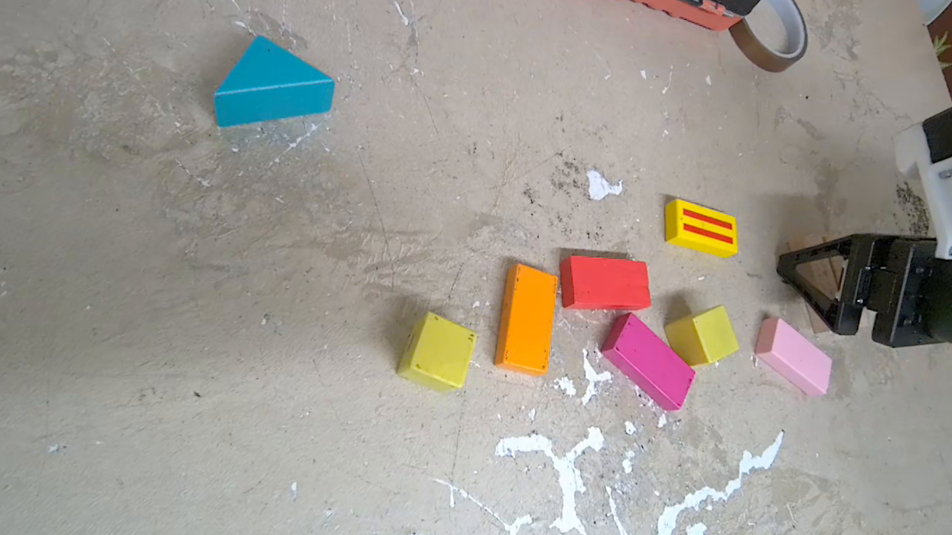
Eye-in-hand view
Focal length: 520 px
- Could a parallel gripper set to 0.8 inches close around the yellow cube near (443, 345)?
- nope
- How far would I have to move to get from the yellow cube near (443, 345) to the orange brick near (525, 339) in a straight line? Spell it out.
- two inches
- what depth is the pink brick near (637, 349) at
Spell it out.
- thirteen inches
- distance from camera to the orange brick near (525, 339)? Spell it out.
- twelve inches
